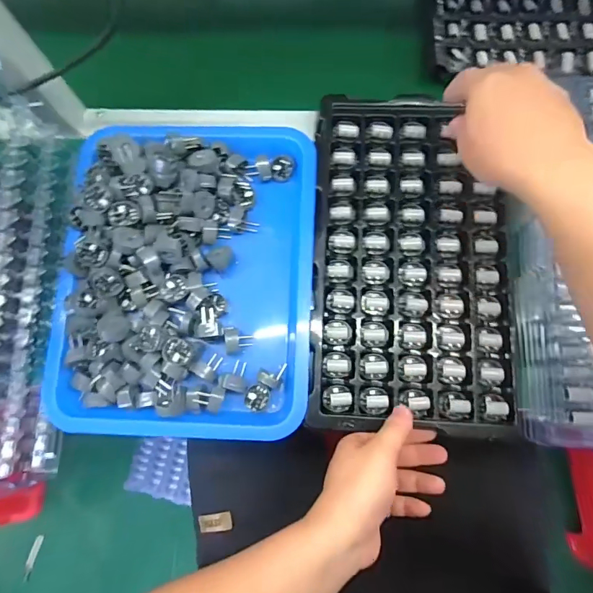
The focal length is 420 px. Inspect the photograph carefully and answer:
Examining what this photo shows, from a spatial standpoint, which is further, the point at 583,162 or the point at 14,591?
the point at 14,591

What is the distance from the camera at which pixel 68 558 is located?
110.5 cm

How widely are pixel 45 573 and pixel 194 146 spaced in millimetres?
1219

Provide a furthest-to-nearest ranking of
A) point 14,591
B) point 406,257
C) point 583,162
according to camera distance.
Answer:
1. point 14,591
2. point 406,257
3. point 583,162

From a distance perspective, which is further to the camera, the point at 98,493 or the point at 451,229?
the point at 98,493

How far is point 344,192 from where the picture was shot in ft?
1.499

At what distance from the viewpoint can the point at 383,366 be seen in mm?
415

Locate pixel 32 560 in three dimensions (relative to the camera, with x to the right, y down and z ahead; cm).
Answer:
(-69.3, 69.3, 110.3)

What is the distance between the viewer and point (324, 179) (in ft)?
1.482

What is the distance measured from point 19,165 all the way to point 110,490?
1.017 meters

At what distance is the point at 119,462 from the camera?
3.795 feet

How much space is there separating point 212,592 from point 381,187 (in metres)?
0.397

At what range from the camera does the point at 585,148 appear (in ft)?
0.938

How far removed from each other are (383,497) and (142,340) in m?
0.270

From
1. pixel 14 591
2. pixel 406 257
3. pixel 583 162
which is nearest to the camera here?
pixel 583 162

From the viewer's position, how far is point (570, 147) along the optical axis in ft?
0.954

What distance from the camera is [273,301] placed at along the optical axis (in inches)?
18.77

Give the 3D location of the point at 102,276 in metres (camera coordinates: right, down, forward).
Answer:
(-0.198, -0.020, 0.429)

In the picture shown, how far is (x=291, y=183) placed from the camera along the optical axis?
478mm

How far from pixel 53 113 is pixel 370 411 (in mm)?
454

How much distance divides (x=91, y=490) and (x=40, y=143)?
1039 millimetres

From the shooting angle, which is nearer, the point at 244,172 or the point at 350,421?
the point at 350,421

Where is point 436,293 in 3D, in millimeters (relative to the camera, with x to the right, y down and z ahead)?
(143, -3, 428)
